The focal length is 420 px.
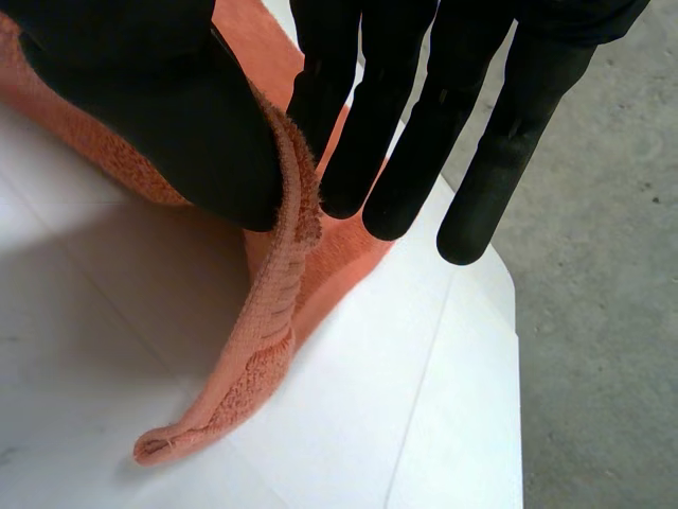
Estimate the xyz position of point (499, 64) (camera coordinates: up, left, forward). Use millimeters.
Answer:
(248, -218, 551)

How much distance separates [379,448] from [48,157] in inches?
8.29

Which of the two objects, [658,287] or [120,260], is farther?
[658,287]

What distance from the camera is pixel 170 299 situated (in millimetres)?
177

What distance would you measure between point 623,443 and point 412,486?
67.5 centimetres

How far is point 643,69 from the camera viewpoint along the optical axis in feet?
1.639

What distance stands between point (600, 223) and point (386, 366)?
475mm

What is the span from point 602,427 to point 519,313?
0.252 metres

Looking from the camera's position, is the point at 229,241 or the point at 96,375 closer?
the point at 96,375

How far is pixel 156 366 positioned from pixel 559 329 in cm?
66.4

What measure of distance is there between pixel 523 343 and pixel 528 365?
0.046m

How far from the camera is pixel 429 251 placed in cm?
42.5

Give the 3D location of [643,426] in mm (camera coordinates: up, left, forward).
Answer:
(-286, -502, 673)

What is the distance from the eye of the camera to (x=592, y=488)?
0.757 meters

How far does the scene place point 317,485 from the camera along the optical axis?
185mm

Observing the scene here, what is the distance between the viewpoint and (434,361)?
317mm

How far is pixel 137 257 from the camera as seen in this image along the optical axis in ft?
0.576

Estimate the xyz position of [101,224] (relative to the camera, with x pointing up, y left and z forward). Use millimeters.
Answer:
(11, 97, 171)

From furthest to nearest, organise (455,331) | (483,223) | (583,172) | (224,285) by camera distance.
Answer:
(583,172) > (455,331) > (224,285) > (483,223)

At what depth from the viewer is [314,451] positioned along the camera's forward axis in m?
0.193

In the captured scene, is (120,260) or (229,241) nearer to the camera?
(120,260)

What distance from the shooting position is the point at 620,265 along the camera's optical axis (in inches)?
23.35

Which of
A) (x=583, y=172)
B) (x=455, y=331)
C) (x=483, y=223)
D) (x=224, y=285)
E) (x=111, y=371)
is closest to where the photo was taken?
(x=483, y=223)
